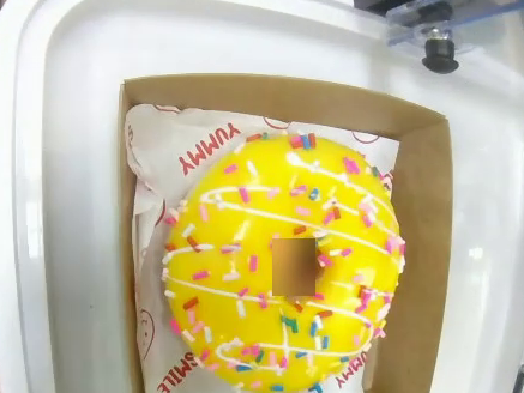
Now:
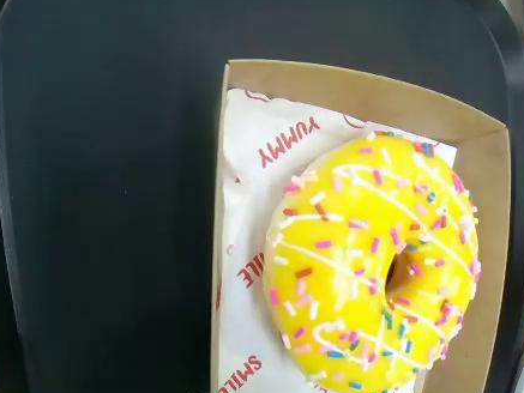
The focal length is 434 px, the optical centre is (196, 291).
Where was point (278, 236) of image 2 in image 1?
moved
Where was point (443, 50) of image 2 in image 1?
out of view
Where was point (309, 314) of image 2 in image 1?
moved
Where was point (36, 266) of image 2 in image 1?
out of view
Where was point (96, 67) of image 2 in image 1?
out of view
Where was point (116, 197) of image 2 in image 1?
out of view
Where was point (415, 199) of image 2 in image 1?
moved
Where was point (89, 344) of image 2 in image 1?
out of view
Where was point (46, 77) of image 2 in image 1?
out of view
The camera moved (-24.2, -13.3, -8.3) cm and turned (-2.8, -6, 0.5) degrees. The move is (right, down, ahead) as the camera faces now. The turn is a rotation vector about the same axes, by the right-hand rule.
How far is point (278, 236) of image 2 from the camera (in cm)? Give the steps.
In image 1: it moved, so can't triangulate
Depth ≈ 12.5 cm
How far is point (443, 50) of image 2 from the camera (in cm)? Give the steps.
In image 1: out of view, so can't triangulate
Depth ≈ 15.1 cm
